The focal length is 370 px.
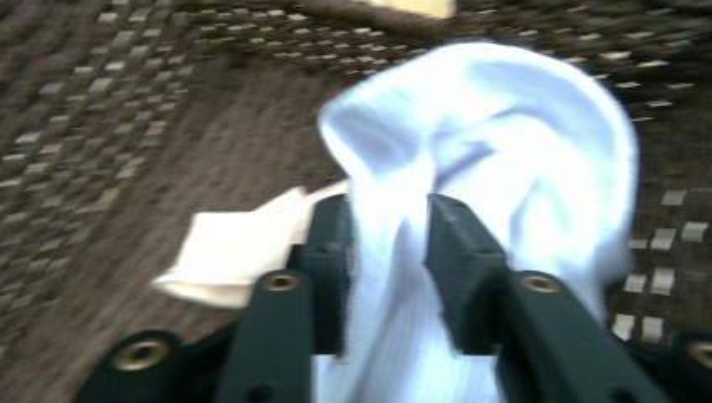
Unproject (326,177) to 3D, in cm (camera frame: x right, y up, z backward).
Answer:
(-1.7, 1.4, -21.3)

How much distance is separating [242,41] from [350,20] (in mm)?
88

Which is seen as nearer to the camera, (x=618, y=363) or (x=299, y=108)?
(x=618, y=363)

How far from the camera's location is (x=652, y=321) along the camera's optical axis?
0.16 m

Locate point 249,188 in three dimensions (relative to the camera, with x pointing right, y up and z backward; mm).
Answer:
(-64, 8, -217)

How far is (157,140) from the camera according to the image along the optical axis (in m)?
0.24

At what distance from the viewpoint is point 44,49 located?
6.60 inches

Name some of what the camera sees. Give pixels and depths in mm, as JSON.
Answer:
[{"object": "white cloth", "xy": [504, 158], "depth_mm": 114}]

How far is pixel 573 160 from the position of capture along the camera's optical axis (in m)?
0.11

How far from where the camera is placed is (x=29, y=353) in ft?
0.68

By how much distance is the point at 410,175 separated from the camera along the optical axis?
4.43 inches

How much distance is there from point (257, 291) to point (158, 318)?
0.17m

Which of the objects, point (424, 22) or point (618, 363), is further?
point (424, 22)

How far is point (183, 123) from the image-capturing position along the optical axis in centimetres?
23.7

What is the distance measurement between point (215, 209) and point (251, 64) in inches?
3.88

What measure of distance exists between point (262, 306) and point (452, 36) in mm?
138

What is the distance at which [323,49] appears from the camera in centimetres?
19.8

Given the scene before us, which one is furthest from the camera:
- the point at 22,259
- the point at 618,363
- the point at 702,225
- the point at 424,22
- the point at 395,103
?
the point at 22,259
